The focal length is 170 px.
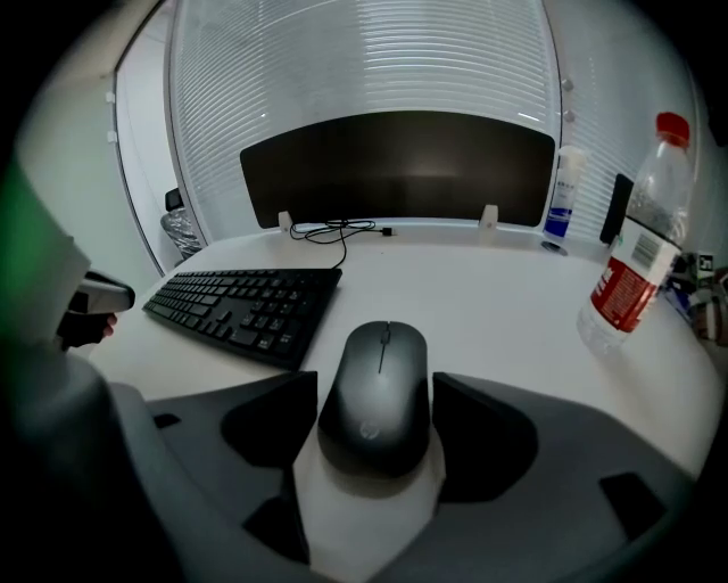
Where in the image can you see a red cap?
(673, 128)

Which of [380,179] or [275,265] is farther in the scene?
[380,179]

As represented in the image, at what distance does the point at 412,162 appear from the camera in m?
0.31

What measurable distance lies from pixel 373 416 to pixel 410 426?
0.75 inches

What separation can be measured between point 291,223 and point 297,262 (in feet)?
0.77

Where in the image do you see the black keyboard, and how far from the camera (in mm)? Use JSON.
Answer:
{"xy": [245, 301], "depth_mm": 178}

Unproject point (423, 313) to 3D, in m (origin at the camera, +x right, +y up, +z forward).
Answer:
(0.054, -0.023, 0.165)

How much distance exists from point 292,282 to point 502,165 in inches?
18.70

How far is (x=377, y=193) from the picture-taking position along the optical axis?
368 mm

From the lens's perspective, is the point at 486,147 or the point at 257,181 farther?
the point at 257,181

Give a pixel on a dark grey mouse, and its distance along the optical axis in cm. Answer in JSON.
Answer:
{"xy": [375, 393], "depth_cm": 8.2}

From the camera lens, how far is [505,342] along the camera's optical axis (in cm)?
12.6

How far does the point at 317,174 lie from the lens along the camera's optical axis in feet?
1.18

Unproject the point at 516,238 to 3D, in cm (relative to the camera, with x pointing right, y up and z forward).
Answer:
(33.2, 11.6, 30.5)

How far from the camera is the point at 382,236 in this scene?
0.34 m

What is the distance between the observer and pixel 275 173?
363 millimetres

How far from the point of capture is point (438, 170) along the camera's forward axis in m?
0.31

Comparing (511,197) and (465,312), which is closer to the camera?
(465,312)

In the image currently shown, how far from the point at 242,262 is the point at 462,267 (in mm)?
419

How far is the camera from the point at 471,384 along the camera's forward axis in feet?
0.22
